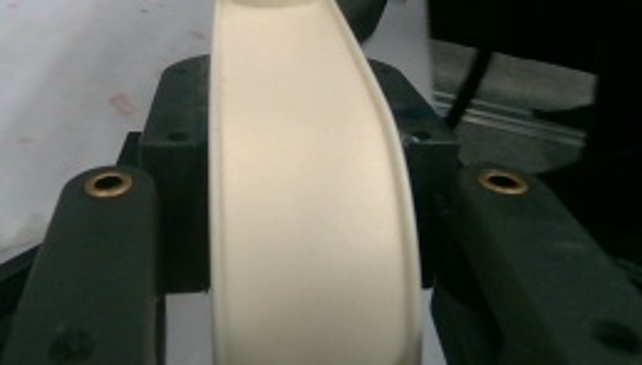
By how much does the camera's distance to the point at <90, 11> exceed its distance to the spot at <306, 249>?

21.0 cm.

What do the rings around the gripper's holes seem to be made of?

They look like a brass-coloured metal.

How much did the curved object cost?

Can't tell from the photo.

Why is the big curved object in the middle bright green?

It isn't green; it's a cream or off-white colour.

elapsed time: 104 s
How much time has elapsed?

104 seconds have elapsed.

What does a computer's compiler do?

Translates source code into machine code.

